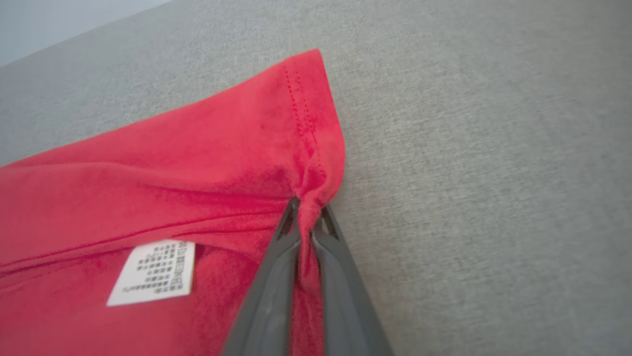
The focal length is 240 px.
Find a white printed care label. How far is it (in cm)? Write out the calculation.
Pixel: (153, 272)
Endpoints: (146, 244), (155, 300)
Size in pixels = √((155 - 146)² + (300 - 244)²) = 57 px
Physical size ≈ 2.7 cm
Distance from the camera = focal length × physical size / size in pixels = 240 × 2.7 / 57 = 11.4 cm
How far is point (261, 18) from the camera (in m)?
0.19
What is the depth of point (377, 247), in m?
0.10
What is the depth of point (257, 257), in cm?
9.9
